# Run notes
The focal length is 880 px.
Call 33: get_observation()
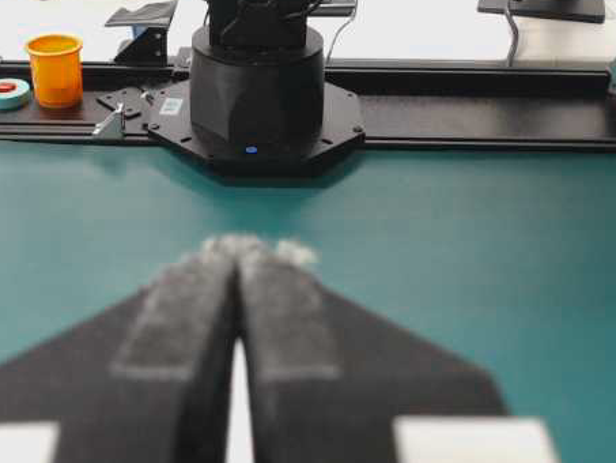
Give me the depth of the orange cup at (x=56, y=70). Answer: 86.2 centimeters
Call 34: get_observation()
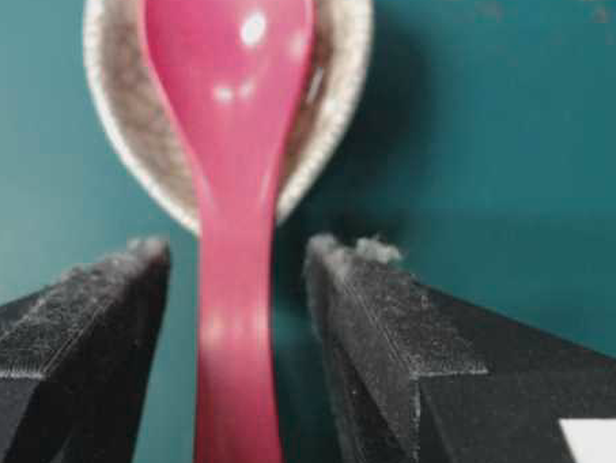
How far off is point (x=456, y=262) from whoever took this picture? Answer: 19.3 centimeters
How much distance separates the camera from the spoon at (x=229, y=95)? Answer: 18.6 centimeters
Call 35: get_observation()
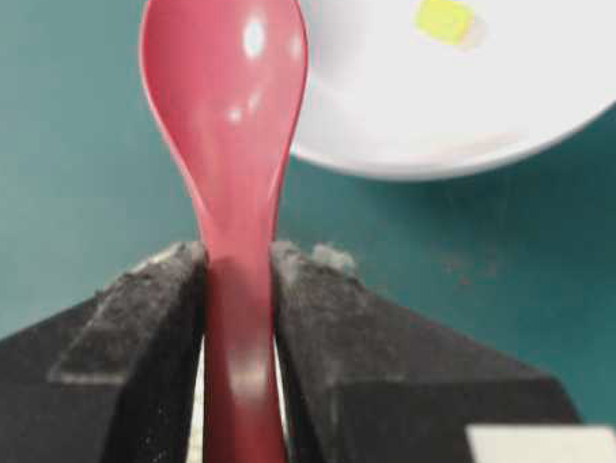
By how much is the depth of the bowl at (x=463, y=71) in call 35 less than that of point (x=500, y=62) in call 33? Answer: 70.9 centimeters
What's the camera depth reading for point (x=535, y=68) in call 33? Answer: 99.0 centimeters
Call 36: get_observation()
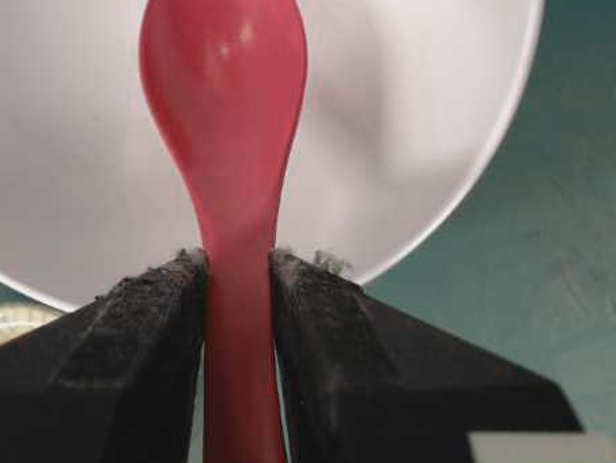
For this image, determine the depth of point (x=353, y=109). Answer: 23.1 centimeters
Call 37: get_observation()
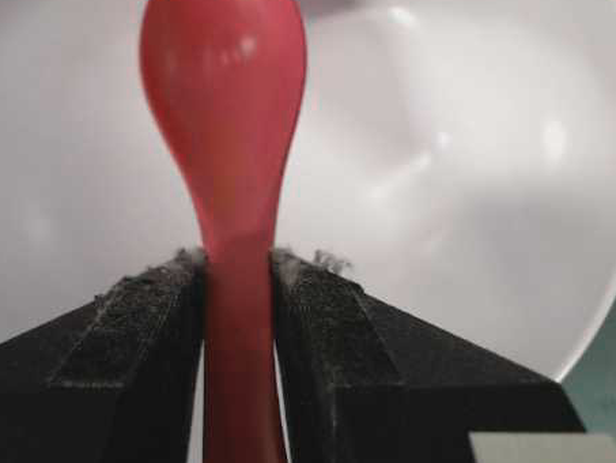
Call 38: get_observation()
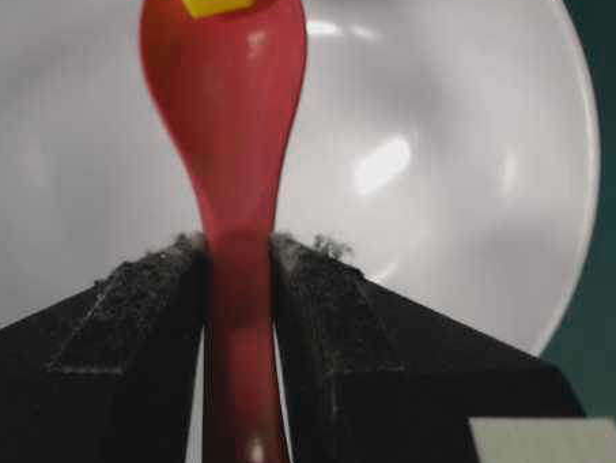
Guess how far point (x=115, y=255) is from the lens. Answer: 24.8 centimeters
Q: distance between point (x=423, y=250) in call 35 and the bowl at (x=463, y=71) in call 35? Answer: 5.9 centimeters
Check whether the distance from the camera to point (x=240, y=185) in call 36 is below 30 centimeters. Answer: yes
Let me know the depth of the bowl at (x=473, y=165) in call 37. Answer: 22.3 centimeters
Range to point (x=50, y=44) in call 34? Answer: 21.7 centimeters
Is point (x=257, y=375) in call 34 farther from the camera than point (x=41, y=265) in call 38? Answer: no
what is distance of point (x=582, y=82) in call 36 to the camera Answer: 24.0 centimeters
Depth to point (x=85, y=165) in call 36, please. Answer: 23.4 centimeters
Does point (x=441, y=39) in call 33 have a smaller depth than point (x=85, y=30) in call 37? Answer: no
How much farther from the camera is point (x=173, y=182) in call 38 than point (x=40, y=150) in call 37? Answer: 3.8 centimeters
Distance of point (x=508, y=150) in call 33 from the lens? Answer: 85.4 centimeters
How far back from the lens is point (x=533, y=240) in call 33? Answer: 71.1 centimeters
